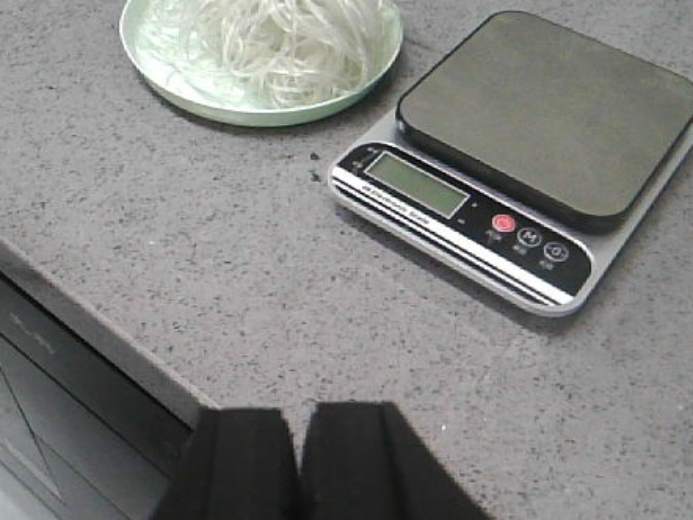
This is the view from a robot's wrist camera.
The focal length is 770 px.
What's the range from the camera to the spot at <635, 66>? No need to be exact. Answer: 19in.
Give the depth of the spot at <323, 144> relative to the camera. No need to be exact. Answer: 18in.
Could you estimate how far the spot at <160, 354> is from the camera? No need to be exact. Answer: 14in.
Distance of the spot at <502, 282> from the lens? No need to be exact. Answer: 15in.
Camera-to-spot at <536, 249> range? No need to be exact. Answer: 16in.
